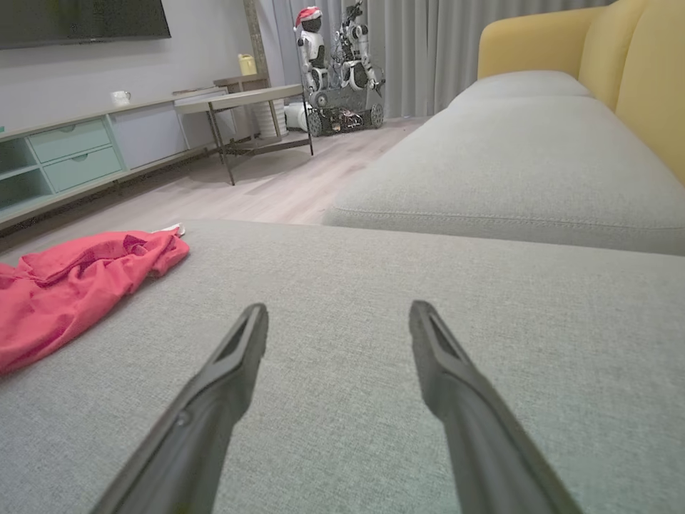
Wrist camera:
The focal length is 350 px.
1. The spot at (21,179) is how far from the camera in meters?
about 1.75 m
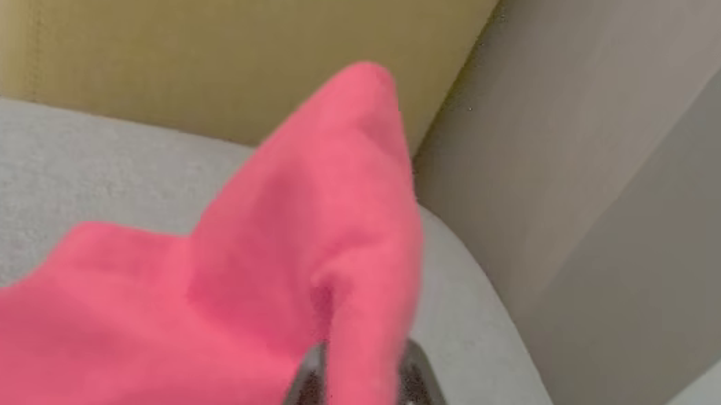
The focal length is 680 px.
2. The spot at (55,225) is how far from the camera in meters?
about 0.29 m
